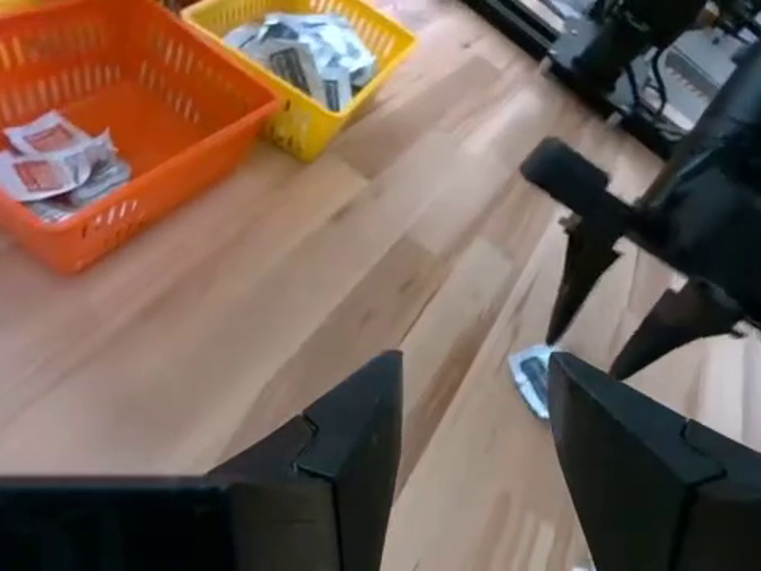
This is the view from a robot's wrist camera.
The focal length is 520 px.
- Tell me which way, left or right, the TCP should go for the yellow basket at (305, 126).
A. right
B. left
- B.
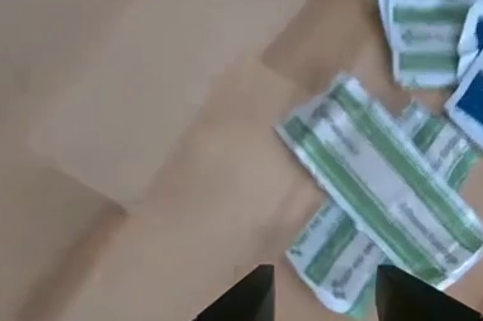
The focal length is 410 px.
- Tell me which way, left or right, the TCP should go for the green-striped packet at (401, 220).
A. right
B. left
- A.
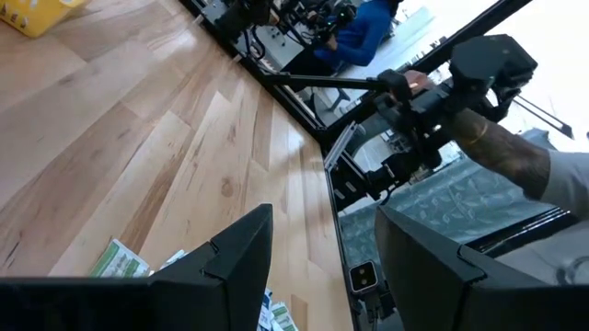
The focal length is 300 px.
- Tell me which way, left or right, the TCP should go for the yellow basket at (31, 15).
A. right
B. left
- B.
